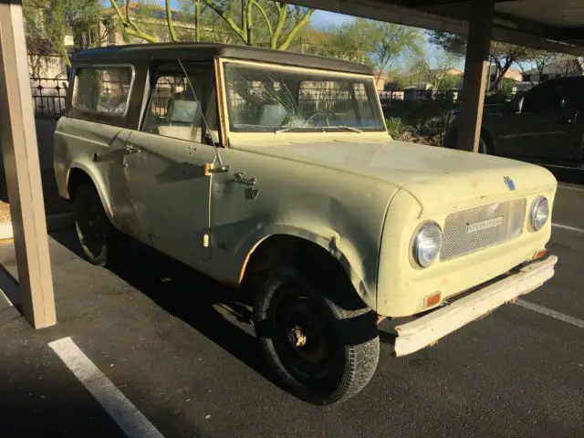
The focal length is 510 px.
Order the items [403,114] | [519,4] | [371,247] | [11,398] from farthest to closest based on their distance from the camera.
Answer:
[403,114] > [519,4] > [11,398] > [371,247]

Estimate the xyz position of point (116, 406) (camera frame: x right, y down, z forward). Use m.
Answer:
(-0.98, 1.05, 2.83)

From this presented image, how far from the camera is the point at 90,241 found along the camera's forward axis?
193 inches

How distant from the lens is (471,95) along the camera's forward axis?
8.84 metres

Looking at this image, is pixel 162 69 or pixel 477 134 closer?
pixel 162 69

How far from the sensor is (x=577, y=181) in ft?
33.4

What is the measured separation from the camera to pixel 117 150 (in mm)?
4059

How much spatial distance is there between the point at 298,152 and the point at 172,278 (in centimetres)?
227

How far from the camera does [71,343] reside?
3.48 m

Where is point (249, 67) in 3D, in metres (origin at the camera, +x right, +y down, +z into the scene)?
(-0.29, -1.02, 3.43)

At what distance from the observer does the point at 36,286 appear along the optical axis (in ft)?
11.6

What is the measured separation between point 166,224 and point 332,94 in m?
1.60

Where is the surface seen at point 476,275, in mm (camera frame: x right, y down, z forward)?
(997, 303, 2734)

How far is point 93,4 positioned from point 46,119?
1224 cm

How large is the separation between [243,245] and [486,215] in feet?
4.55

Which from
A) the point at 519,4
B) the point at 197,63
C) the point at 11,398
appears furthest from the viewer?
the point at 519,4

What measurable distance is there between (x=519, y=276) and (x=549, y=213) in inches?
21.6

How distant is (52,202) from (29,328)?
366cm

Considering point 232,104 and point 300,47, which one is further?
point 300,47

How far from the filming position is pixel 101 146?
4258mm

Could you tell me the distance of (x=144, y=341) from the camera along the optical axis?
3.55 metres

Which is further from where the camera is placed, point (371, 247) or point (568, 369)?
point (568, 369)

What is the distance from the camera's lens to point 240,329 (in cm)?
377
